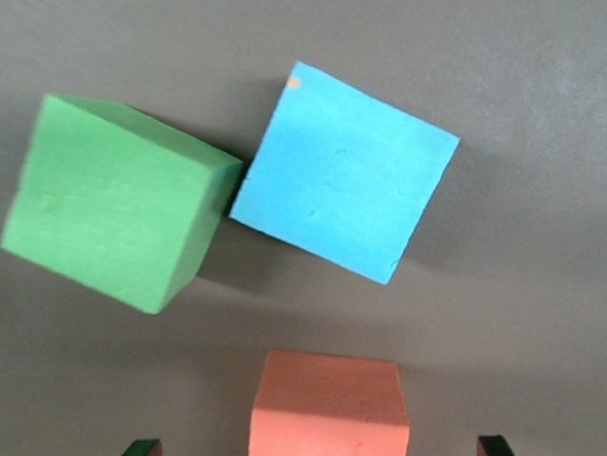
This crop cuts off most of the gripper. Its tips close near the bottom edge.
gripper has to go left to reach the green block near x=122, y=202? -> yes
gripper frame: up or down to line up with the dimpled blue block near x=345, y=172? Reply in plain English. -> In gripper coordinates, the vertical direction toward the dimpled blue block near x=345, y=172 is up.
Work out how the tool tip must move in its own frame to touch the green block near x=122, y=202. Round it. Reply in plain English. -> The TCP reaches the green block near x=122, y=202 after a tool-frame translation of 7cm left, 7cm up and 3cm forward.
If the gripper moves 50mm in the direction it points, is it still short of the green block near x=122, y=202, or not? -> no
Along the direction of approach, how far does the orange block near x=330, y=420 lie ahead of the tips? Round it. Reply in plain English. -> Looking down the gripper's axis, the fingertips are behind the orange block near x=330, y=420 by 4cm.
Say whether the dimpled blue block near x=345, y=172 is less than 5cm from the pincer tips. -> no
